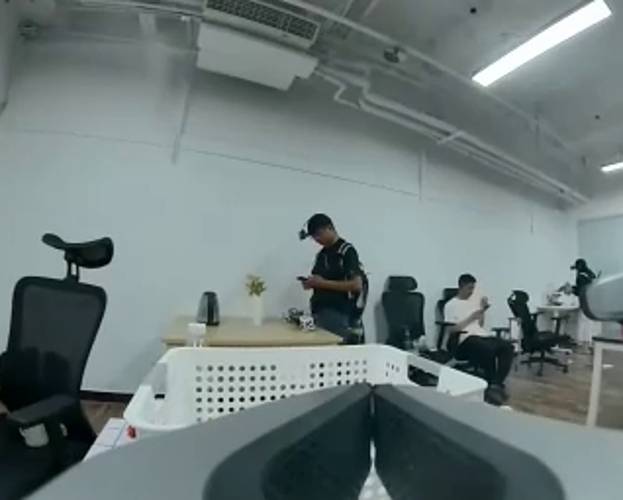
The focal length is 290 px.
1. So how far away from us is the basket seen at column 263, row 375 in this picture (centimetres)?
Around 44.1 cm
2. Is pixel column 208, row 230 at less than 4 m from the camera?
Yep
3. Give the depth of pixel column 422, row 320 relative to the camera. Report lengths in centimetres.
Around 277.0 cm
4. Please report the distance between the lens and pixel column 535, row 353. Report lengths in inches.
Around 122.6 in
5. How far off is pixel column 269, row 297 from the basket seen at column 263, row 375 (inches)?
Around 85.4 in
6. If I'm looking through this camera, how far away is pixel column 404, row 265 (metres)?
Around 3.048 m
